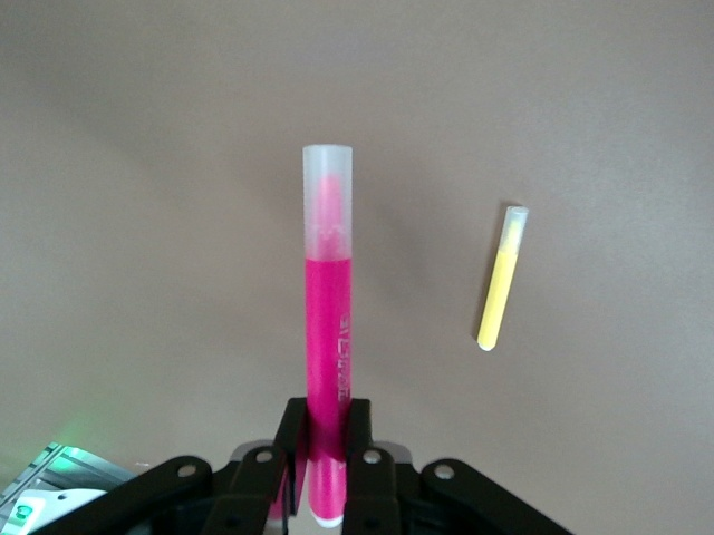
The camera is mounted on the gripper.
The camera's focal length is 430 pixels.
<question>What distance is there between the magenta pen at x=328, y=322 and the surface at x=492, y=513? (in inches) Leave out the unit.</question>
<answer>2.7</answer>
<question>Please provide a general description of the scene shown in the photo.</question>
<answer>A black robotic gripper is holding an upright marker with a translucent cap above a plain greyish surface. A second, similarly shaped marker lies on the surface to the right. Part of a grey and white device with a green glow is visible in the lower left corner.</answer>
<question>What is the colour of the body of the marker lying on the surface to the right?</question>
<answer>Bright yellow.</answer>
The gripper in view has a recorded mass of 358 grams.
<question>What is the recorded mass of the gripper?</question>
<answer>The recorded mass of the gripper is 358 grams.</answer>
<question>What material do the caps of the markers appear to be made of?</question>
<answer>The caps appear to be made of translucent plastic.</answer>
